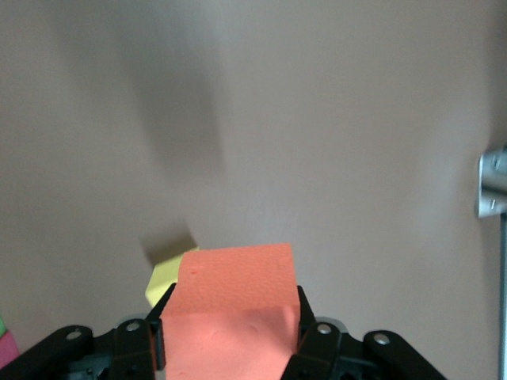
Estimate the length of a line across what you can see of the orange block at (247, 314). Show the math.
Actual span ≈ 5.4 cm
Opposite edges: (163, 321), (298, 310)
Span in the image = √((298 − 163)² + (321 − 310)²) = 135 px
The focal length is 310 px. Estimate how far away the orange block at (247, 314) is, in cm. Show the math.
Depth = focal length × actual span / span in the image = 310 × 5.4 / 135 = 12.4 cm
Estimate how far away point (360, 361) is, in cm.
10.3
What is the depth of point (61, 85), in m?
0.31
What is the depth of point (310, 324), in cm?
12.0
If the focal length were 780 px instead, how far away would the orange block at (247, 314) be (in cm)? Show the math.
Depth = focal length × actual span / span in the image = 780 × 5.4 / 135 = 31.2 cm
